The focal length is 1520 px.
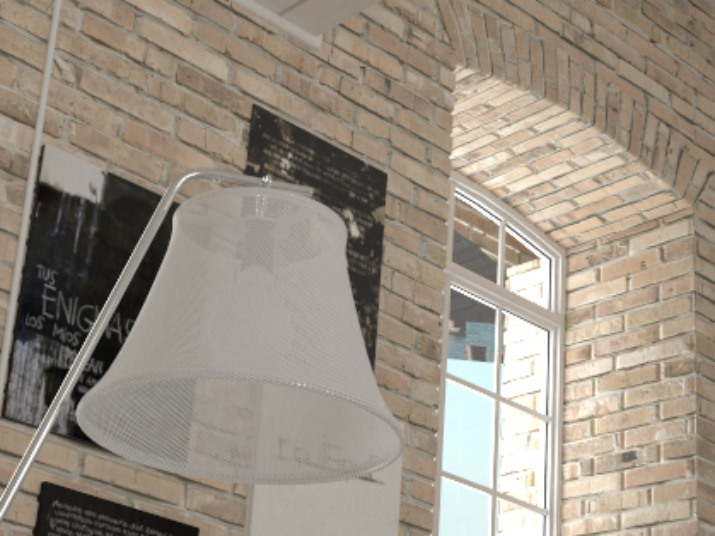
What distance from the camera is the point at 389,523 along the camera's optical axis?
462 centimetres

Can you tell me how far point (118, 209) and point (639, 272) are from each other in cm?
293

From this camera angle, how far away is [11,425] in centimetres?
380

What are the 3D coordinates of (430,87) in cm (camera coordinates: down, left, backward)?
(-62, -25, -538)

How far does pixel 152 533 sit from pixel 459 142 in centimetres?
269

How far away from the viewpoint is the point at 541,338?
6619mm

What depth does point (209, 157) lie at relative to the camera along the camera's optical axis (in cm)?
453

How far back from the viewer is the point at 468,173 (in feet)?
21.1

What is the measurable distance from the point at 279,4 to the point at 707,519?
261 cm

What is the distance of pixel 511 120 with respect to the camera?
237 inches

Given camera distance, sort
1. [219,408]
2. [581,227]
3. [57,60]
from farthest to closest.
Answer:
[581,227], [57,60], [219,408]

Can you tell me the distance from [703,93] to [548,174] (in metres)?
0.84

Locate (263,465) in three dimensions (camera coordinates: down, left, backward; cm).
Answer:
(30, 14, -226)

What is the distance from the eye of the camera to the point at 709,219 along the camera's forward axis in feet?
21.2

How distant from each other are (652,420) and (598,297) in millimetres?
665

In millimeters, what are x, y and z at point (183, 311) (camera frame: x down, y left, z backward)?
(57, 227, -1972)

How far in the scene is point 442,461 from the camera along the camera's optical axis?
235 inches

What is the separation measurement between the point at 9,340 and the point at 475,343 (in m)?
2.81

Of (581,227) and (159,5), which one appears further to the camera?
(581,227)

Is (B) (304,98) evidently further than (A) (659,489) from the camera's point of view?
No

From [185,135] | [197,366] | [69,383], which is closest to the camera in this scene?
[197,366]

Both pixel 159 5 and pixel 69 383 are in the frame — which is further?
pixel 159 5

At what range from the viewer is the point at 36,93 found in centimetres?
414
